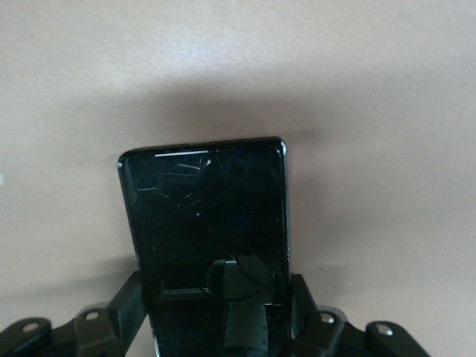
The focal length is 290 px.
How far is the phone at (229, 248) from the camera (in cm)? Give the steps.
True span ≈ 6.7 cm
Opposite edges: (136, 252), (288, 246)
Span in the image = √((288 - 136)² + (252 - 246)²) = 152 px
Depth = focal length × true span / span in the image = 290 × 6.7 / 152 = 12.8 cm
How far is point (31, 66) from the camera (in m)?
0.117
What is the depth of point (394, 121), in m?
0.126
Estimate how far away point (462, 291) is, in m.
0.153
